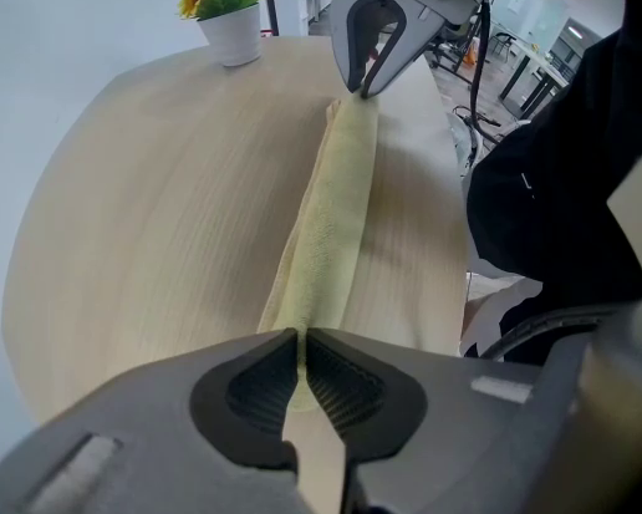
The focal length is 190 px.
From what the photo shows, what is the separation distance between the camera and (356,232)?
0.471ft

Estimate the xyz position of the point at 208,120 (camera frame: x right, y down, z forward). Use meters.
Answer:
(-0.141, -0.176, 0.177)

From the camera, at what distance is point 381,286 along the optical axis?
14.3cm

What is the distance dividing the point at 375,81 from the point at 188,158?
211 millimetres

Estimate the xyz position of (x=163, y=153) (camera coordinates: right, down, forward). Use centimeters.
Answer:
(-19.5, -12.7, 16.4)

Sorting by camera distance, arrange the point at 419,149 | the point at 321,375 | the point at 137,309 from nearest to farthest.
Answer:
the point at 321,375, the point at 137,309, the point at 419,149

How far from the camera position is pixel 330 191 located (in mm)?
139

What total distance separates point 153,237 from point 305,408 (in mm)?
208

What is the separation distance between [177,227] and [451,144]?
0.312m

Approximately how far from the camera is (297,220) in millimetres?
150

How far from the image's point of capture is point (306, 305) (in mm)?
123

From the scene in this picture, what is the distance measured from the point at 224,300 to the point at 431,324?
0.163 metres

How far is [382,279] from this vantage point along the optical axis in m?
0.144

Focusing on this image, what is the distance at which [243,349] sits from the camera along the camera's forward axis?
0.078 m

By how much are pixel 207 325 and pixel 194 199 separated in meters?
0.118

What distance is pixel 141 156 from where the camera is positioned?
0.534 feet

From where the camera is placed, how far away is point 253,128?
173 millimetres

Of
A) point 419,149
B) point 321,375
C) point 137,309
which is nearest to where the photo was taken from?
point 321,375

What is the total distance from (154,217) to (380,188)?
0.742ft

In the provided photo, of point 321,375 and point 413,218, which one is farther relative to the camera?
point 413,218

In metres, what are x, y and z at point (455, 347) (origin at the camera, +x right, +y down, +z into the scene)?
(0.112, 0.076, 0.134)

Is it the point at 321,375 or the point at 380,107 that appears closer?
the point at 321,375
